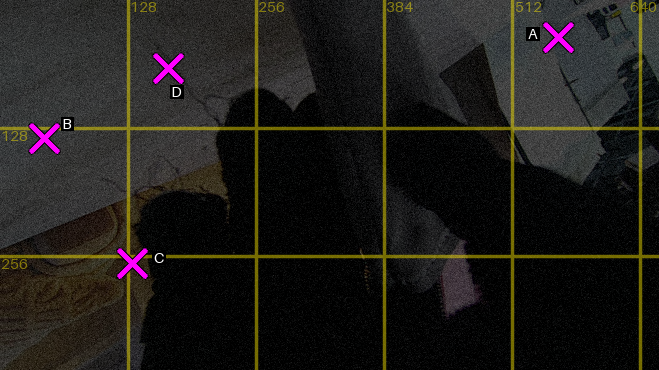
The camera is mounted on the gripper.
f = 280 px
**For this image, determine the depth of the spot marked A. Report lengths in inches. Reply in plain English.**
Seen from the camera, the spot marked A lies at a depth of 122.6in.

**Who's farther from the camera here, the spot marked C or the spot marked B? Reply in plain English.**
In this photo, of the spot marked C and the spot marked B, the more distant one is the spot marked C.

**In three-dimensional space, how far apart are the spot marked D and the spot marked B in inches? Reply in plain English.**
A straight line from the spot marked D to the spot marked B would be 4.5in long.

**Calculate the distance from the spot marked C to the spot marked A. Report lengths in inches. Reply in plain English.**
Straight-line distance, the spot marked C to the spot marked A: 170.5in.

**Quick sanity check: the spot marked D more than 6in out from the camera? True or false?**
true

